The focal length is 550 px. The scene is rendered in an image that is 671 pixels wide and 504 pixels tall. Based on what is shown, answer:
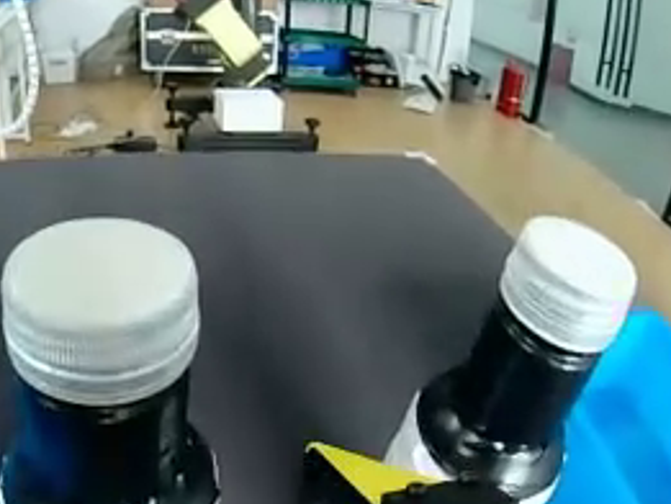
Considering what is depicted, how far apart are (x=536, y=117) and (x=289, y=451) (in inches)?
179.02

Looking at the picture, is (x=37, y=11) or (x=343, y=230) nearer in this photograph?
(x=343, y=230)

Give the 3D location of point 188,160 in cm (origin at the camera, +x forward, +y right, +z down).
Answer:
(62.2, -17.0, -10.9)

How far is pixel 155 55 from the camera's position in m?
3.38

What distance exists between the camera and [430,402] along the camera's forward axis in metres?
0.18

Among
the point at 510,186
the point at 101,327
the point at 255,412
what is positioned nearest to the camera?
the point at 101,327

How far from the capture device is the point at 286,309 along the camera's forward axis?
1.403 feet

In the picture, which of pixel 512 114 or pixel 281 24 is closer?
pixel 281 24

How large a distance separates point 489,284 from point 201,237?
283 mm

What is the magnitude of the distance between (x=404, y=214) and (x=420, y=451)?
454 mm

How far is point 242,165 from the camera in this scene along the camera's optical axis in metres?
0.64

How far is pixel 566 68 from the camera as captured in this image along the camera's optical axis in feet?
12.96

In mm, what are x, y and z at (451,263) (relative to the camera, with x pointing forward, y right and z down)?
(541, 118, 11)

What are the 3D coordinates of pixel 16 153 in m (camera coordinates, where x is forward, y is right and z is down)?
(2.313, -1.534, -0.512)

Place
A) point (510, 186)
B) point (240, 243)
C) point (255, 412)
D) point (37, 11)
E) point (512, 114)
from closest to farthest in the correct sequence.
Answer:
point (255, 412), point (240, 243), point (510, 186), point (37, 11), point (512, 114)

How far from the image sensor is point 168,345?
9.3 centimetres

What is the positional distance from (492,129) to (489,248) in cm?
356.6

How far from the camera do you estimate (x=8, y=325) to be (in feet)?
0.28

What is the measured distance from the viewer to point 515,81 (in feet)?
13.79

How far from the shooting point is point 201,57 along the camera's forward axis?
11.142ft

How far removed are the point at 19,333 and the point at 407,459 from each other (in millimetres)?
133

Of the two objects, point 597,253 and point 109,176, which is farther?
point 109,176

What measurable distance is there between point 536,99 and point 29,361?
473.6 centimetres
